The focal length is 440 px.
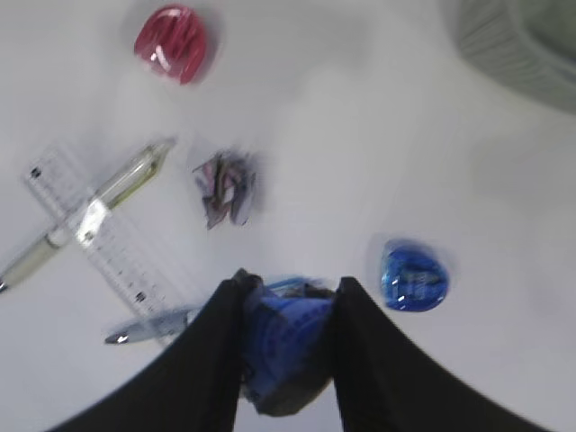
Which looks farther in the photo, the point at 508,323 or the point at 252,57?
the point at 508,323

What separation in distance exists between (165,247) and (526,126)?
253mm

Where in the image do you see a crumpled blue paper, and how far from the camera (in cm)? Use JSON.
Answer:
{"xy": [286, 346], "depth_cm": 10.0}

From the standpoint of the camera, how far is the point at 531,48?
0.203 meters

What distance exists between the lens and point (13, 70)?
11.02 inches

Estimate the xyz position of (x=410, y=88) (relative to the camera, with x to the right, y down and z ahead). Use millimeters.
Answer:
(79, -72, 289)

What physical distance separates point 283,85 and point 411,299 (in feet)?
0.529

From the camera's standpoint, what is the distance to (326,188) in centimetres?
29.5

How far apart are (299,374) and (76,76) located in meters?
0.255

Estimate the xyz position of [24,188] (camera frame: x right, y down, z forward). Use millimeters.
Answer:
(-170, -7, 287)

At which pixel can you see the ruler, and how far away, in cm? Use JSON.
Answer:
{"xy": [100, 238], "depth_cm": 29.1}

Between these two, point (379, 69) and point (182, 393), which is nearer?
point (182, 393)

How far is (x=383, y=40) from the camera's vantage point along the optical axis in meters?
0.285

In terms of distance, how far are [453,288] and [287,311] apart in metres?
0.234

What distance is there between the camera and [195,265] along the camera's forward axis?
0.296 metres

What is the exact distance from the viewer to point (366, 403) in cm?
8.0

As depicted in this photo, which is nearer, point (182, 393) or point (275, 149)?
point (182, 393)

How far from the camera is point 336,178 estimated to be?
0.294 metres

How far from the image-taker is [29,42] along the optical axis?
278mm
